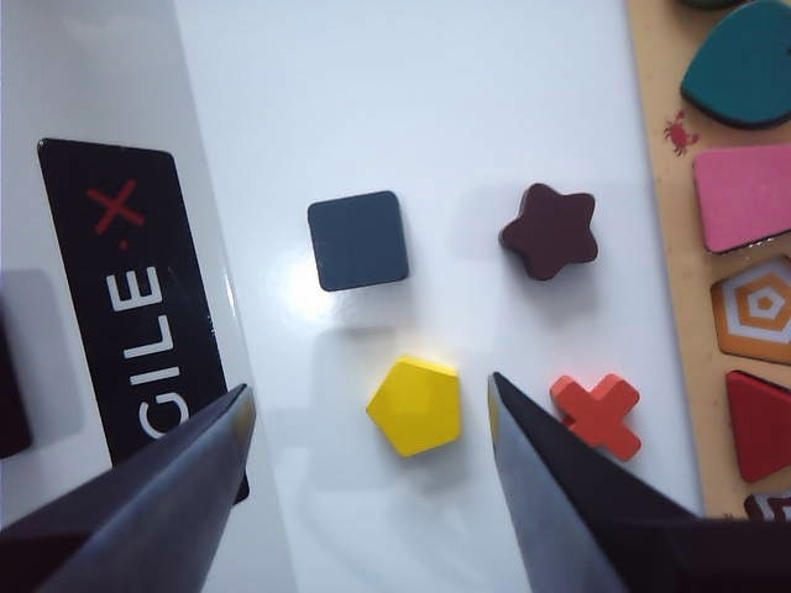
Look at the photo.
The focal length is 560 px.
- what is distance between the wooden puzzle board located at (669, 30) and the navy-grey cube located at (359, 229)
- approximately 0.121 meters
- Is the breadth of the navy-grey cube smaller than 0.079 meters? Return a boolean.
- true
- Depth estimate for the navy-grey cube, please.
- approximately 0.195 meters
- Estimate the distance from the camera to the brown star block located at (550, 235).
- approximately 0.191 meters
